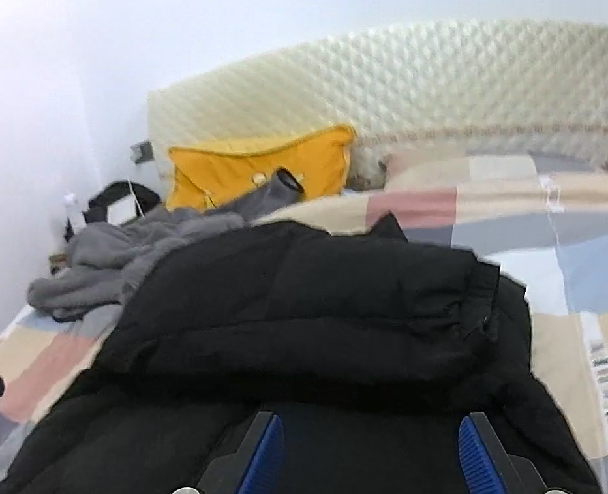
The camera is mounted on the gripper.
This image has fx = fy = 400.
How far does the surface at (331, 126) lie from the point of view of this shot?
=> 110.1 centimeters
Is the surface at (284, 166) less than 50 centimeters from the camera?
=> No
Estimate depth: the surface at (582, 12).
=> 85.3 centimeters
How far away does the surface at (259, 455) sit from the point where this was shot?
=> 9.0 centimeters
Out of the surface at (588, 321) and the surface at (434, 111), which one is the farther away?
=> The surface at (434, 111)
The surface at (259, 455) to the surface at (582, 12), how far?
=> 137.6 centimeters
